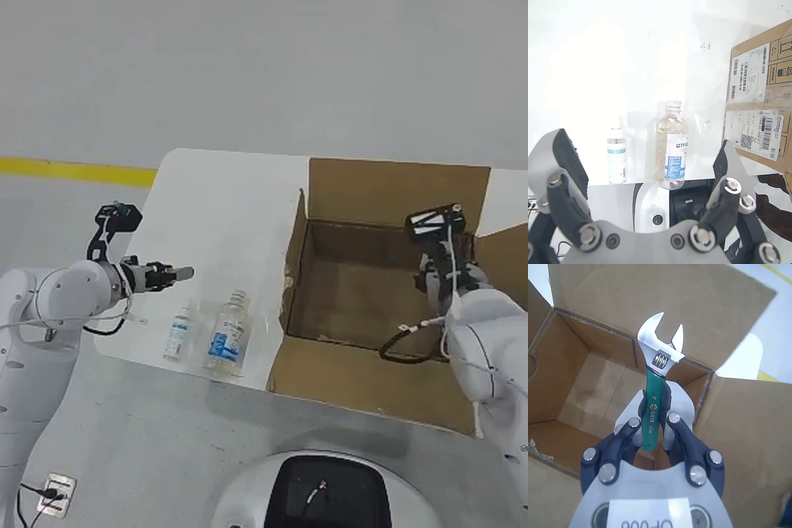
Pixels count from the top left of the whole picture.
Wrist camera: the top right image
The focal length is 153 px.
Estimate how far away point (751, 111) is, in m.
0.290
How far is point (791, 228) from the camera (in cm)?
73.4
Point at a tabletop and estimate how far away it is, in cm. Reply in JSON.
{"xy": [591, 59], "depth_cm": 29.6}
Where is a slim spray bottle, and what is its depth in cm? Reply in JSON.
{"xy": [617, 155], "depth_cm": 30.3}
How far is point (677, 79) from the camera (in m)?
0.332
